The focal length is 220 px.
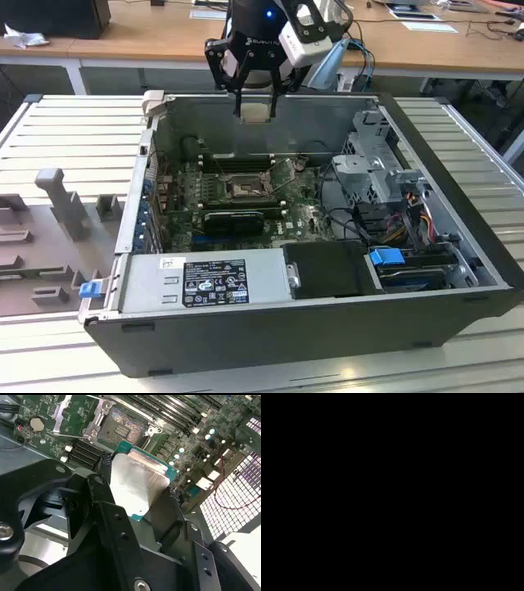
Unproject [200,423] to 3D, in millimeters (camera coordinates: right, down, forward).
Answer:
(95, -95, 297)

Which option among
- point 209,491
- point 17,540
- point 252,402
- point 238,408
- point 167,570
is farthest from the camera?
point 209,491

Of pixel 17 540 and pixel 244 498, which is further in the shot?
pixel 244 498

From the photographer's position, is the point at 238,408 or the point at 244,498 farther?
the point at 238,408

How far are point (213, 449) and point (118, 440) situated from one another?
144 millimetres

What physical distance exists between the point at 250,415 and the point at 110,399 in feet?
0.635

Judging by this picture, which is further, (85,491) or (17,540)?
(85,491)

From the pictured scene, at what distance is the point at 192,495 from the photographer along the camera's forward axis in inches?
14.82

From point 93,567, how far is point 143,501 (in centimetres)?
9.2

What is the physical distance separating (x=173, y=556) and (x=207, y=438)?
257mm

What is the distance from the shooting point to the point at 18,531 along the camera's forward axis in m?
0.061

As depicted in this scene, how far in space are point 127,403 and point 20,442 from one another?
0.558 ft

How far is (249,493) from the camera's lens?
273 millimetres

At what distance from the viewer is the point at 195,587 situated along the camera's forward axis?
7.5 cm

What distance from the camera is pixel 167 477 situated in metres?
0.147

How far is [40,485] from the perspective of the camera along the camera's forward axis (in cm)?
8.5

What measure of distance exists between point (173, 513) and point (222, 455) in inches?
9.28

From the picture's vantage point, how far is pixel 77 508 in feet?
0.354

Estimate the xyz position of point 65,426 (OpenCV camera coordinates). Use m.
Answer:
(-0.096, -0.097, 0.314)

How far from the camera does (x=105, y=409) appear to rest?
29.5 cm

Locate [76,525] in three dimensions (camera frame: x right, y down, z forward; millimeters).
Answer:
(-27, 16, 105)

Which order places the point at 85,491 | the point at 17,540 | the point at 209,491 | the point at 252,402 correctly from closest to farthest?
the point at 17,540
the point at 85,491
the point at 252,402
the point at 209,491

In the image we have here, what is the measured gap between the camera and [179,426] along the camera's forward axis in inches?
12.36
